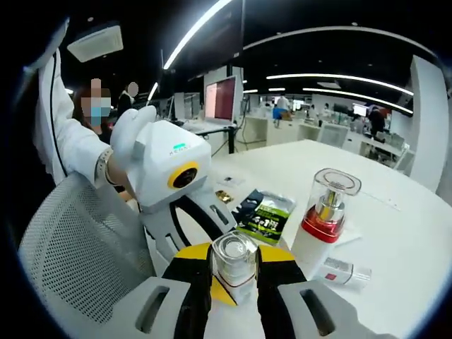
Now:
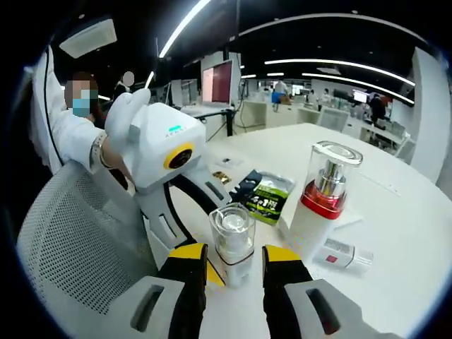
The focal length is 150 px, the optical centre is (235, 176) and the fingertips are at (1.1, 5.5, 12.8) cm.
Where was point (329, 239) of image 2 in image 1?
[329, 257]
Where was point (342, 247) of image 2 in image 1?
[341, 265]
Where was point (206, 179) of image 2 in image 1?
[211, 202]
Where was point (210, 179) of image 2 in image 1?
[215, 203]
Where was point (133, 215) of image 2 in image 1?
[135, 230]
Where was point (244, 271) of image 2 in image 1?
[246, 290]
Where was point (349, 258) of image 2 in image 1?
[347, 275]
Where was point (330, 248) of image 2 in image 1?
[330, 266]
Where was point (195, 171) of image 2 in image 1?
[201, 193]
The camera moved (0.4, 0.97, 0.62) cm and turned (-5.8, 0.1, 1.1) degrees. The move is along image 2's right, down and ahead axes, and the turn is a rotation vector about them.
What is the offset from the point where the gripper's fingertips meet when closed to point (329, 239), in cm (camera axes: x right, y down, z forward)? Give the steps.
In image 1: (329, 257)
Lens distortion: too large to triangulate
Depth ≈ 17.0 cm
Right of the camera ≈ 13.5 cm
Down from the camera ≈ 9.0 cm
From the fingertips = (right, down, depth) - fingertips = (13.5, 9.0, 17.0) - (1.1, 5.5, 12.8) = (12.4, 3.5, 4.2) cm
Between the fingers? no
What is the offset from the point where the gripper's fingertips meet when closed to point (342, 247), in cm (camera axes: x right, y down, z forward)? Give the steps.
In image 1: (341, 265)
Lens distortion: too large to triangulate
Depth ≈ 15.1 cm
Right of the camera ≈ 15.0 cm
Down from the camera ≈ 9.9 cm
From the fingertips = (right, down, depth) - fingertips = (15.0, 9.9, 15.1) - (1.1, 5.5, 12.8) = (13.9, 4.4, 2.3) cm
Between the fingers? no
